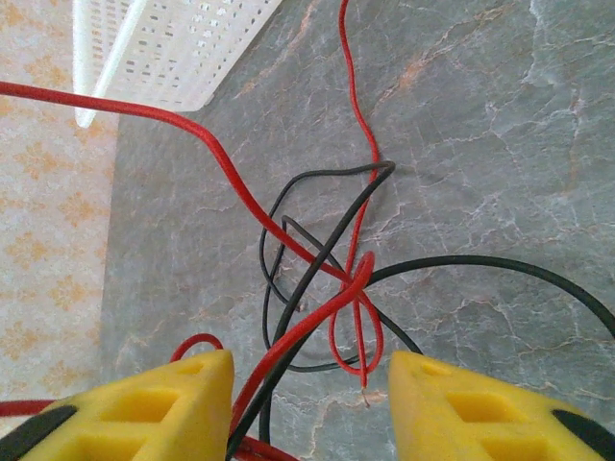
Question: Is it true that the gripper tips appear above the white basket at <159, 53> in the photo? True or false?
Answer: False

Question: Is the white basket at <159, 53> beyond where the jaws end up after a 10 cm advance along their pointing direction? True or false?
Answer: True

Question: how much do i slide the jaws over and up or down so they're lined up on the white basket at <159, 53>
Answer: Left: 11.2 cm, up: 6.8 cm

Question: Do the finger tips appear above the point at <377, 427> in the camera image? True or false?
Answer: True

